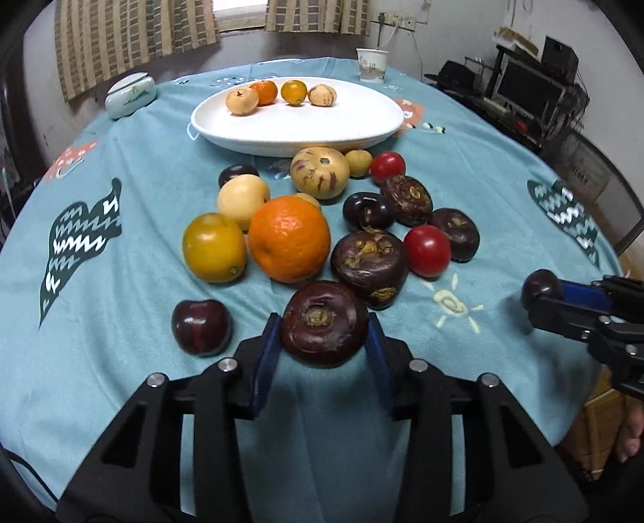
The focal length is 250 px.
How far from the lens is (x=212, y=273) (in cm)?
12.3

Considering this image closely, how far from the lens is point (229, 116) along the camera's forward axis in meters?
0.270

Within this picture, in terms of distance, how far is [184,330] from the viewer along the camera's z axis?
3.96 inches

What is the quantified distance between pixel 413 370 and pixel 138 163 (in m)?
0.324

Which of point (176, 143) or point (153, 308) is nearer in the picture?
point (153, 308)

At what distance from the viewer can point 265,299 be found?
0.133m

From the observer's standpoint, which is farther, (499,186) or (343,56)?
(343,56)

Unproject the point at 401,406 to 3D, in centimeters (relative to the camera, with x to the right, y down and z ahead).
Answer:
(2.4, 4.6, 6.2)

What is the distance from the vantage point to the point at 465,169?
0.772 ft

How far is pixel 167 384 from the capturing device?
0.201 ft

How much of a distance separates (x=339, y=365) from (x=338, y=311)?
2.8 cm

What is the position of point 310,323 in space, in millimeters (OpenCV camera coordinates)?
(-5, 30, 108)

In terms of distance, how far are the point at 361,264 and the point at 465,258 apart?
8.5cm

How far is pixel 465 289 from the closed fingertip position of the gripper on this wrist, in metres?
0.097

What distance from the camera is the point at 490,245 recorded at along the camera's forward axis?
0.553 feet

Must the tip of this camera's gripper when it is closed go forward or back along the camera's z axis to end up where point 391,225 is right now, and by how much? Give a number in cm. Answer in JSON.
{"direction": "forward", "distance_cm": 2.7}

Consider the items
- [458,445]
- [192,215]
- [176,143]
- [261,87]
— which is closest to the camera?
[458,445]

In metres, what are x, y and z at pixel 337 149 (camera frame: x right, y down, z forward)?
(0.013, -0.088, 0.194)

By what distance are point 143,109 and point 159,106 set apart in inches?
2.07

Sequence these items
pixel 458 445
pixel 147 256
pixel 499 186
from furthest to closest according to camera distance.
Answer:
pixel 499 186
pixel 147 256
pixel 458 445

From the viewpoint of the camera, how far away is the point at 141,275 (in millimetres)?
133

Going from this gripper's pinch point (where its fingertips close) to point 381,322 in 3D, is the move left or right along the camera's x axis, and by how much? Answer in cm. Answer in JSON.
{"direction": "right", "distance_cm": 3.3}

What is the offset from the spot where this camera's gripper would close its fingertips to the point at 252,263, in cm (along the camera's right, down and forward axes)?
(-4.1, -3.0, 1.5)

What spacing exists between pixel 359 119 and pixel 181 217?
24.4 centimetres

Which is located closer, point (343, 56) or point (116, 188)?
point (116, 188)

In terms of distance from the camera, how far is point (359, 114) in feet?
0.961

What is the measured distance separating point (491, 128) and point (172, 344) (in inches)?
22.14
